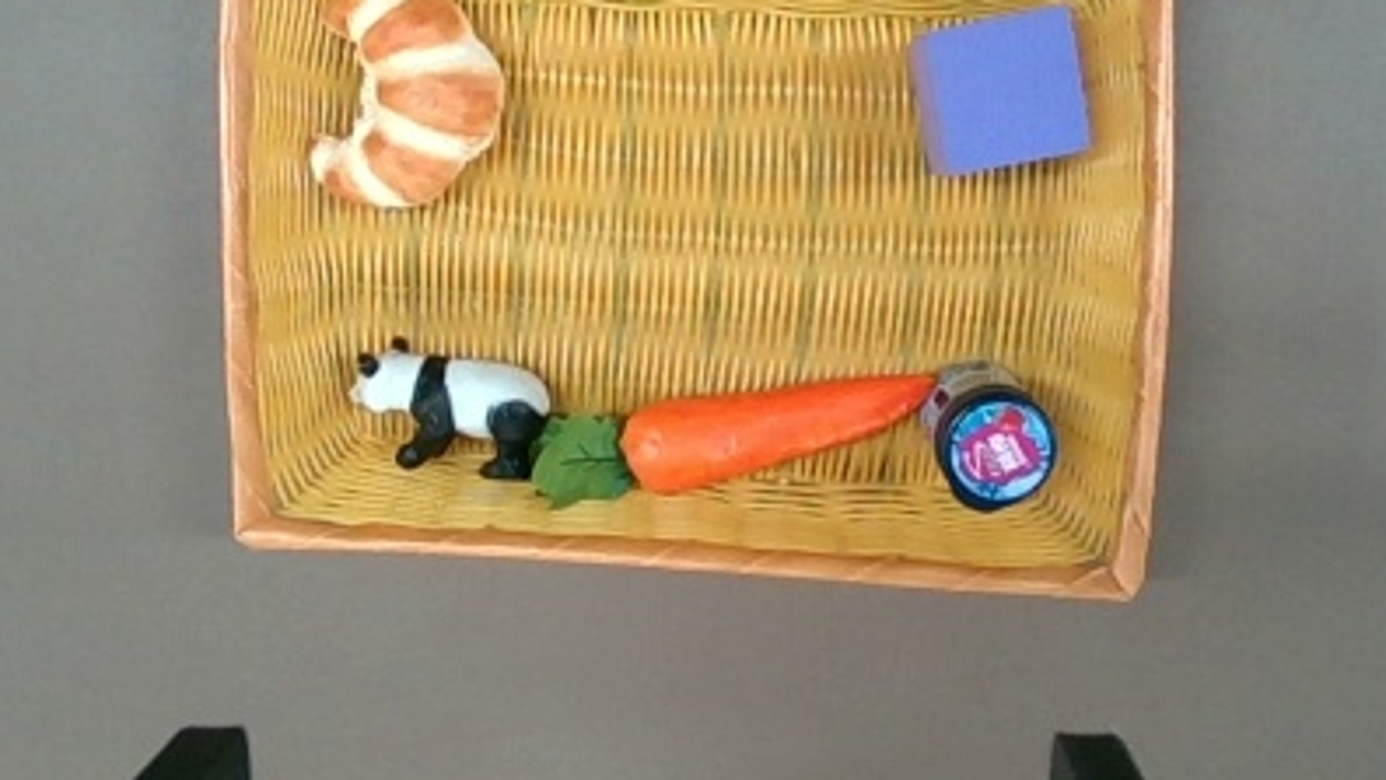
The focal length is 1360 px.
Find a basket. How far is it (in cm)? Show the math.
Position in the image: (705, 208)
Edges: (224, 214), (1167, 262)
Apparent size = √((1167 − 224)² + (262 − 214)²) = 944 px
Physical size ≈ 39.9 cm
Depth = focal length × physical size / apparent size = 1360 × 39.9 / 944 = 57.5 cm
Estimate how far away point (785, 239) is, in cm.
62.7
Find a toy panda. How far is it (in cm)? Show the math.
Position in the image: (463, 400)
Edges: (350, 391), (538, 434)
Apparent size = √((538 − 350)² + (434 − 391)²) = 193 px
Physical size ≈ 8.8 cm
Depth = focal length × physical size / apparent size = 1360 × 8.8 / 193 = 62.0 cm
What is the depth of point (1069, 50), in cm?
55.5
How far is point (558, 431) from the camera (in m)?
0.613
